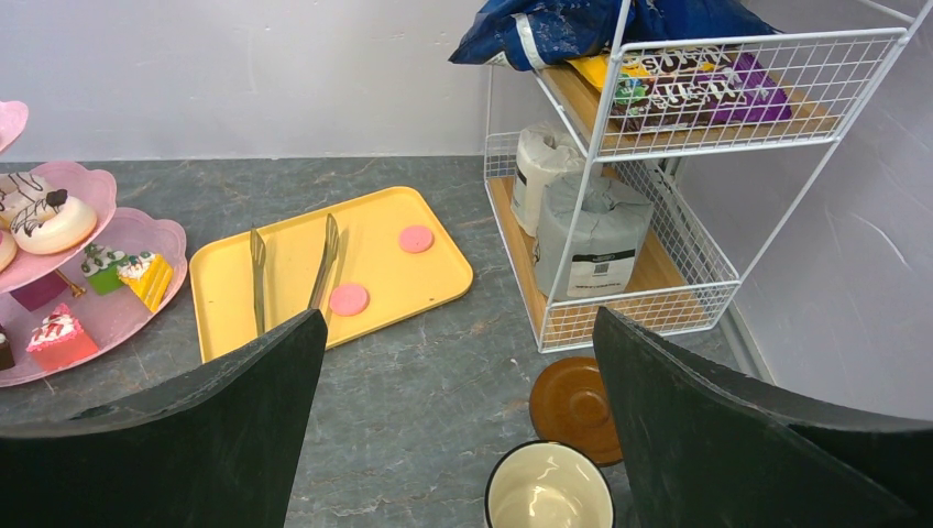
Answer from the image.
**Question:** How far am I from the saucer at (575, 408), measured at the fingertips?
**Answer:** 13.6 inches, roughly.

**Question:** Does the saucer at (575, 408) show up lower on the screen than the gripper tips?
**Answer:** Yes.

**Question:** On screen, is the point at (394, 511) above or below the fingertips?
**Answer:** The point at (394, 511) appears below the fingertips in the camera image.

